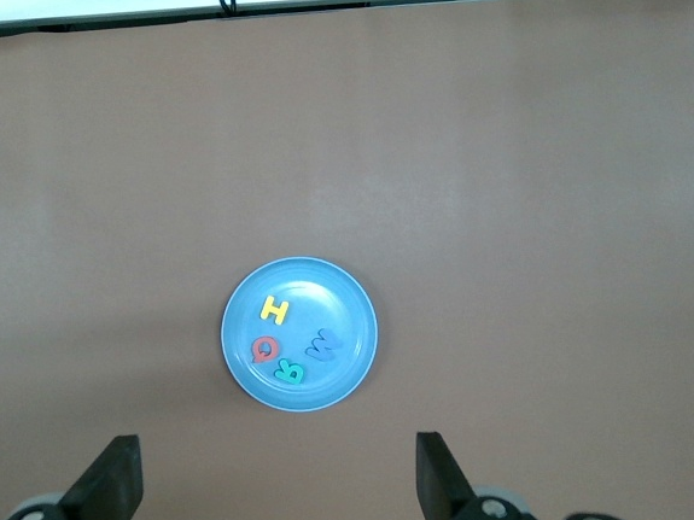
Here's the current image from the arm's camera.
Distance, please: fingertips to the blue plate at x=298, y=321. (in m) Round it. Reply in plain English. The gap is 0.44 m.
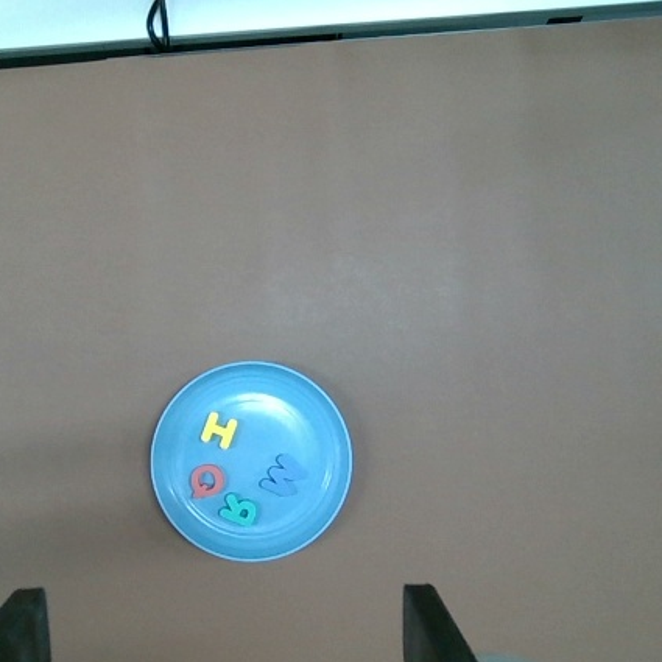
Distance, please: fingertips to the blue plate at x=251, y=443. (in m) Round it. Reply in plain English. The gap is 0.45 m.
